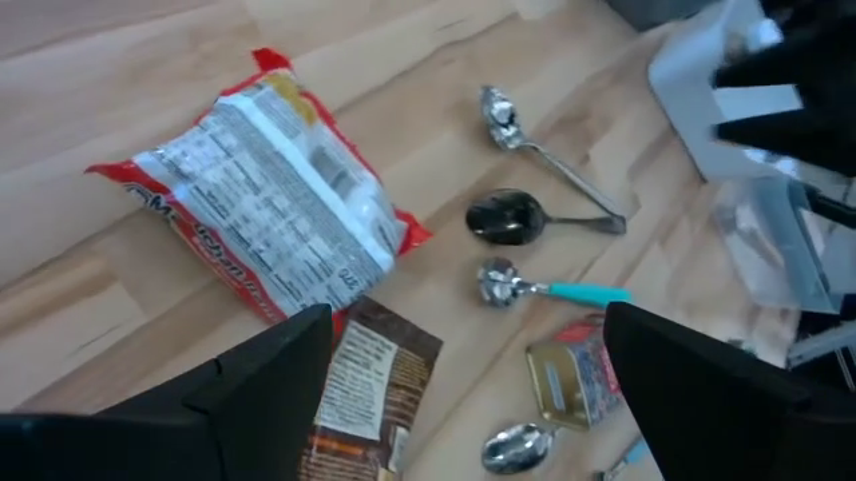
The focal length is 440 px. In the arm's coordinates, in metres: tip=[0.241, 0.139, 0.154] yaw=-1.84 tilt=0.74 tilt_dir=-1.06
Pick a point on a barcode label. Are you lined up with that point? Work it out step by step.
Barcode label: at (335, 173)
Going straight down, the gripper lands at: (292, 314)
Gap right in the image: about 0.011 m
Gap up in the image: about 0.078 m
Image right, in the arm's axes = (cos(yaw), sin(yaw)) = (cos(-1.84), sin(-1.84)) = (-0.266, -0.964)
Image up, in the arm's axes = (-sin(yaw), cos(yaw)) = (0.964, -0.266)
Move = gap right * image right + gap up * image up = 0.011 * (-0.266, -0.964) + 0.078 * (0.964, -0.266) = (0.072, -0.031) m
Target = tip + move = (0.241, 0.139) + (0.072, -0.031) = (0.313, 0.108) m
Length of the move = sqrt(0.072^2 + (-0.031)^2) = 0.078 m
Lined up (within 0.02 m)? 0.078 >= 0.02, so no
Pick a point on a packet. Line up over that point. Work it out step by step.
Packet: at (260, 185)
Going straight down, the gripper lands at: (292, 314)
Gap right in the image: about -0.030 m
Gap up in the image: about 0.061 m
Image right, in the arm's axes = (cos(yaw), sin(yaw)) = (cos(-1.84), sin(-1.84)) = (-0.266, -0.964)
Image up, in the arm's axes = (-sin(yaw), cos(yaw)) = (0.964, -0.266)
Move = gap right * image right + gap up * image up = -0.030 * (-0.266, -0.964) + 0.061 * (0.964, -0.266) = (0.067, 0.013) m
Target = tip + move = (0.241, 0.139) + (0.067, 0.013) = (0.308, 0.152) m
Length of the move = sqrt(0.067^2 + 0.013^2) = 0.068 m
Lined up already (within 0.02 m)? 0.068 >= 0.02, so no
